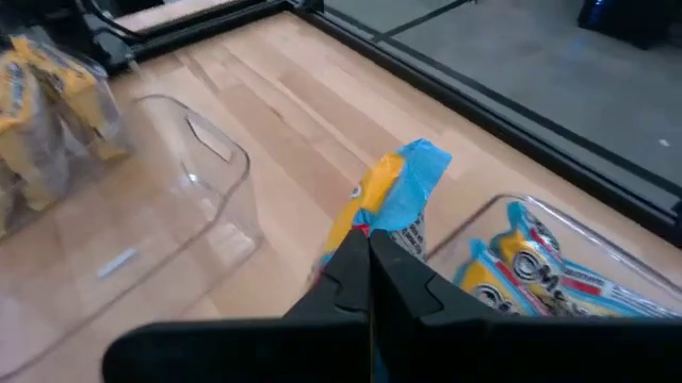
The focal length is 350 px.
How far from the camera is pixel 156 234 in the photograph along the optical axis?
1.197 feet

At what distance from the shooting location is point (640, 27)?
2018 millimetres

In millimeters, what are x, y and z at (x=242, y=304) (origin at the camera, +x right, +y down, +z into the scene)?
(-88, 102, 316)

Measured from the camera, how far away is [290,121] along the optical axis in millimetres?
474

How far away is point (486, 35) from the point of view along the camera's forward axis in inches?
85.83

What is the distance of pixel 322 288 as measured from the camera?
0.070 meters

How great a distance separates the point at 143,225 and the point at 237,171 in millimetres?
116

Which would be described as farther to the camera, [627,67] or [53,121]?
[627,67]

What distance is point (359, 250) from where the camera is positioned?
90mm

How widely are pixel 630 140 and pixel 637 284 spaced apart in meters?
1.632

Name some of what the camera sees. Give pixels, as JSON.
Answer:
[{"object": "blue-edged noodle packet", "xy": [386, 207]}]

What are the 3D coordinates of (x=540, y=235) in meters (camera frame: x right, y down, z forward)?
(0.141, 0.030, 0.241)

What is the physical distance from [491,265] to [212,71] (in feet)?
1.665

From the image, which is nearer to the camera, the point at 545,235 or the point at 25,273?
the point at 545,235

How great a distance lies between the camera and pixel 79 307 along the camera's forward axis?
0.316 meters

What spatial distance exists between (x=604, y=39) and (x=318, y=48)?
2.356 meters

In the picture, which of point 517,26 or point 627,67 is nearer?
point 627,67

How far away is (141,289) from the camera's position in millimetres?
326
